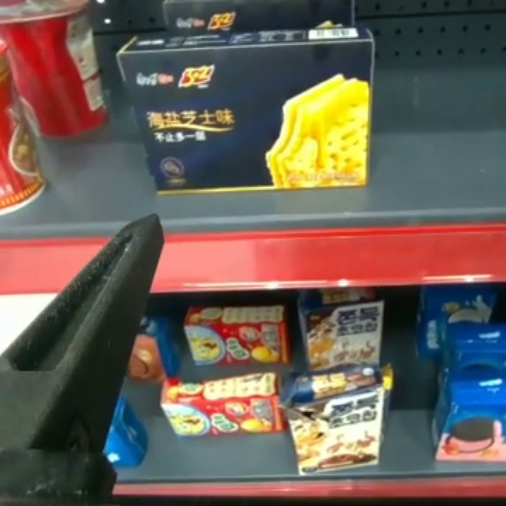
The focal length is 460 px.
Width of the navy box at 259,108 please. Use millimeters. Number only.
109
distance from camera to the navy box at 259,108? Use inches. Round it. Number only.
13
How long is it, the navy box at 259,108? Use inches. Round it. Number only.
7
